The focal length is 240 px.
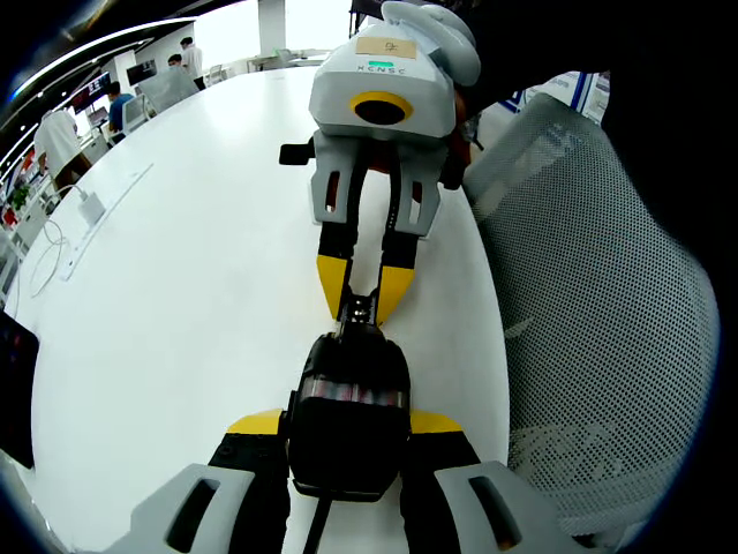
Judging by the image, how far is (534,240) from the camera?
20.7cm

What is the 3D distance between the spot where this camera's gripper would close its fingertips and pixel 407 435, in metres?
0.04

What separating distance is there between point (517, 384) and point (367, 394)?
0.19 metres

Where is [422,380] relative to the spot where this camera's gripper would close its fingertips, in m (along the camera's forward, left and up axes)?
(0.051, -0.045, -0.006)

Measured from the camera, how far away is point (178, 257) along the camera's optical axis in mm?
210

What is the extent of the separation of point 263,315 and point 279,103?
628mm

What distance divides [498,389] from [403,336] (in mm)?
93

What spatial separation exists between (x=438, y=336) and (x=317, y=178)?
0.15 meters

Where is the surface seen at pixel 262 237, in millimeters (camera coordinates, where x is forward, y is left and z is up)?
(228, 92, 53)

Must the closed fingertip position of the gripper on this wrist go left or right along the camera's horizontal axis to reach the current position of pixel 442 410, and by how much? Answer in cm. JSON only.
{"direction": "right", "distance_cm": 5.9}

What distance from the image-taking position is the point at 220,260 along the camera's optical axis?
21.1cm

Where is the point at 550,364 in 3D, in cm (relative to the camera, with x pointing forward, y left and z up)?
(15.5, -16.7, -6.3)

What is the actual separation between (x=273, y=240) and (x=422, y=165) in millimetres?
154

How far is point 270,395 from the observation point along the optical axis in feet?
0.50

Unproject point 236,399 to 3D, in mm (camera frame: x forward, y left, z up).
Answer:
(149, 84, -77)

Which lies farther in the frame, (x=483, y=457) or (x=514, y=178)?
(x=514, y=178)

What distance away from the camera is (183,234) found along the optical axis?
22.8 centimetres

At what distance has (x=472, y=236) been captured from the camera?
0.819ft

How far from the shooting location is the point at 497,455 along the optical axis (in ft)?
0.44

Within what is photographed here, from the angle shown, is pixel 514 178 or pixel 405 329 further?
pixel 514 178

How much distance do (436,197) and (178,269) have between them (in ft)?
0.79

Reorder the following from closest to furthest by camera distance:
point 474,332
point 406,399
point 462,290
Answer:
point 406,399 → point 474,332 → point 462,290

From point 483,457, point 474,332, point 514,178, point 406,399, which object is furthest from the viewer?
point 514,178

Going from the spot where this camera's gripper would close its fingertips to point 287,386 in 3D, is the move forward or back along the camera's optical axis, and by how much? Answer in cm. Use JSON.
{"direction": "forward", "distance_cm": 4.3}

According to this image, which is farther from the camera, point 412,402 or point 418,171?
point 412,402

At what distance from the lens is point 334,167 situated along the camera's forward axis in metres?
0.14

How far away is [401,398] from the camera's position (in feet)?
0.26
